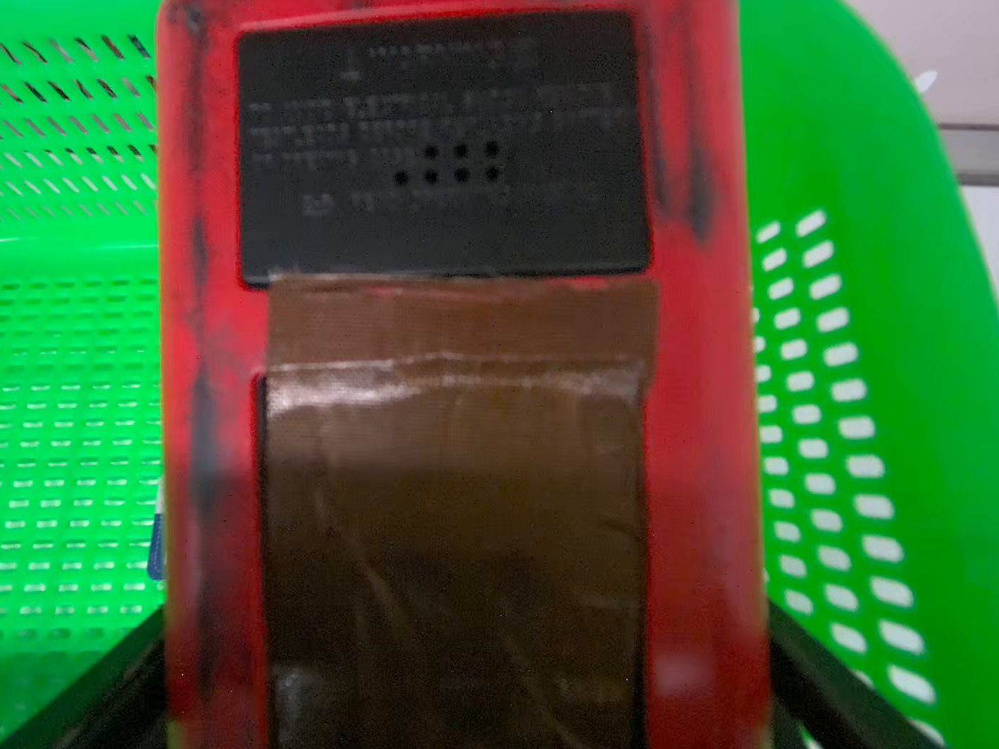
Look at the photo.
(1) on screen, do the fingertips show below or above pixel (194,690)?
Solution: In the 2D image, the fingertips are above pixel (194,690).
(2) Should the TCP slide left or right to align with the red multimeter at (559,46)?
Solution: Pretty sure it's right.
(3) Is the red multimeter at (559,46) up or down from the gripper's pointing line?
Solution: The gripper should go up.
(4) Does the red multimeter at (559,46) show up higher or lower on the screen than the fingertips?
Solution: The red multimeter at (559,46) is higher in the photo.
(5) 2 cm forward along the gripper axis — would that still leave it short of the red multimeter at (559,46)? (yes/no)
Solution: no
